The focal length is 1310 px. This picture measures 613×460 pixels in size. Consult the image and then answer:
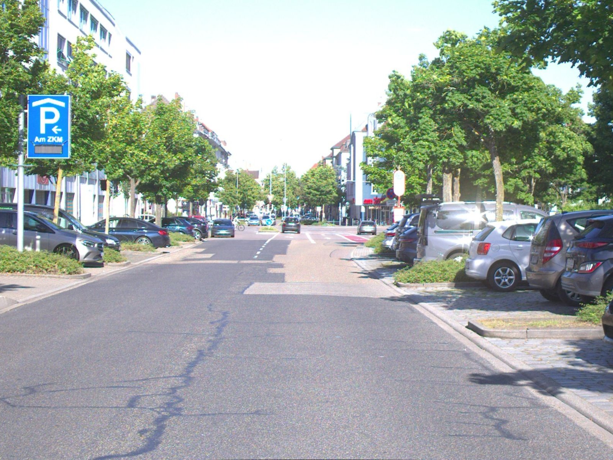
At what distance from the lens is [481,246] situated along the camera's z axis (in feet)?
88.7

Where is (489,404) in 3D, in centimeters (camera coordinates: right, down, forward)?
(152, 143, 1088)

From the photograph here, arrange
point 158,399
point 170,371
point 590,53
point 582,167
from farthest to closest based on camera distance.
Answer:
point 582,167 → point 590,53 → point 170,371 → point 158,399

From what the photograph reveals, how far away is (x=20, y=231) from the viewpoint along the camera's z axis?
121 feet

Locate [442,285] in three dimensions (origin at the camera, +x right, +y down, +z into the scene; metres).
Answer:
(2.93, 1.19, 28.28)

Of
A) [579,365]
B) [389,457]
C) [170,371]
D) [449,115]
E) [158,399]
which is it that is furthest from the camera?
[449,115]

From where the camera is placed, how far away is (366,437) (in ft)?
29.5

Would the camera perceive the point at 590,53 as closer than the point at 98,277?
Yes

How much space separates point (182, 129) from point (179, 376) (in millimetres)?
51602

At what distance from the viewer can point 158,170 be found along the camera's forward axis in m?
63.2

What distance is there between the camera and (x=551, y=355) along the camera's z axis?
1467 cm

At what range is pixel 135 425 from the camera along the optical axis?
30.7 feet

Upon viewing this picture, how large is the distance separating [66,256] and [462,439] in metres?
23.7

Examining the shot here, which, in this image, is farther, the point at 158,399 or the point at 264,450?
the point at 158,399

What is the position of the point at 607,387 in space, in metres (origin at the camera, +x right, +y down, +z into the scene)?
(2.72, 1.41, 11.86)

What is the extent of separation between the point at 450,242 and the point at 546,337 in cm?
1449

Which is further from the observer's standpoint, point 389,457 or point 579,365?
point 579,365

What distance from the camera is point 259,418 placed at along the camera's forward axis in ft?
32.2

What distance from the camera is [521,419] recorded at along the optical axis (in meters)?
10.2

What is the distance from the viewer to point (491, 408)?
10.6m

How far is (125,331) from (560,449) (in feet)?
29.9

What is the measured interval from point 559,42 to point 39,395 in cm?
996

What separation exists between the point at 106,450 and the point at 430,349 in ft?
25.4
